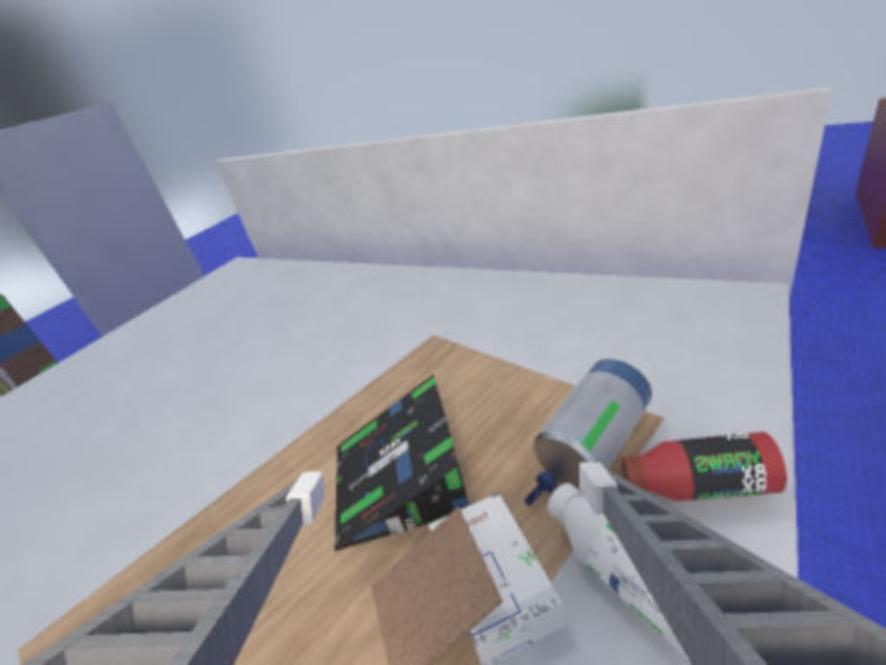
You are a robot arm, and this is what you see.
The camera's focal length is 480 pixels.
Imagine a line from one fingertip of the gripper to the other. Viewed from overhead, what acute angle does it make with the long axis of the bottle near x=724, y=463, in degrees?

4

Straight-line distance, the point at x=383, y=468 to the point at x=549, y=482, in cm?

16.0

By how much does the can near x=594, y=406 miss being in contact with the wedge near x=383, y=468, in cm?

7.1

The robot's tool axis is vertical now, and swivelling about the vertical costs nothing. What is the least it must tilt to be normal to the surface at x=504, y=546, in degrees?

0

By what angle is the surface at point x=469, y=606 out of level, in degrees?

28

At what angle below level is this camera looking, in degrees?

32

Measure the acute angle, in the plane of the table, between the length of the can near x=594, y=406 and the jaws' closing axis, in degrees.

49

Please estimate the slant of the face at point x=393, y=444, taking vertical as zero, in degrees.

65

